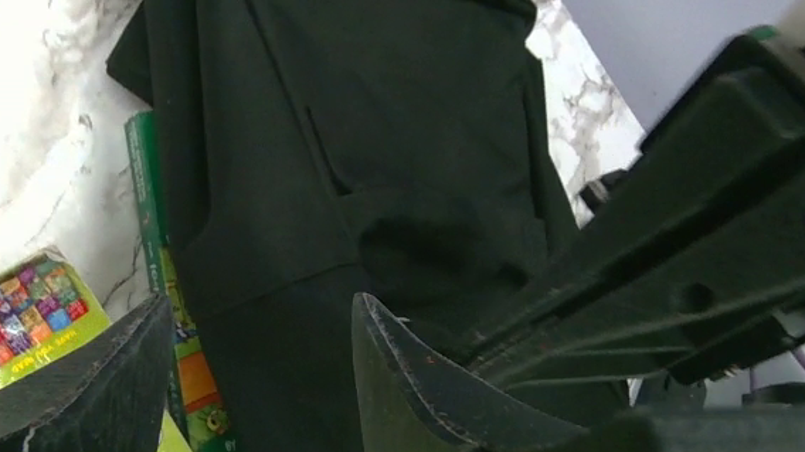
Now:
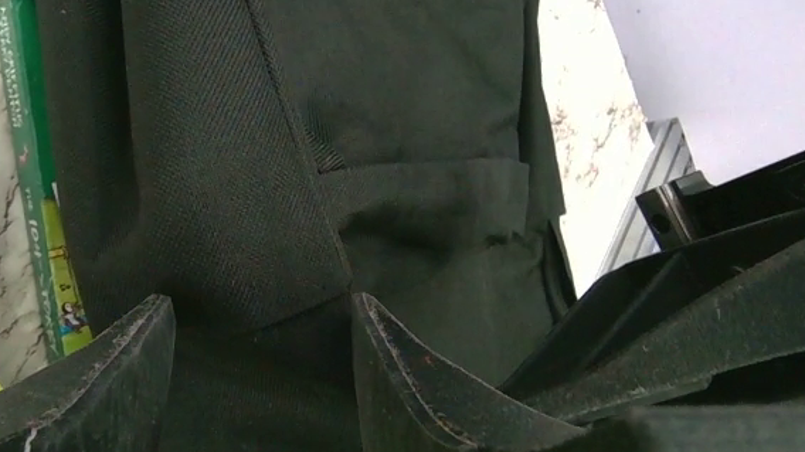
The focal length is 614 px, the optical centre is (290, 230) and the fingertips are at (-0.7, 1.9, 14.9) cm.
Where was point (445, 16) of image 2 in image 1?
[454, 103]
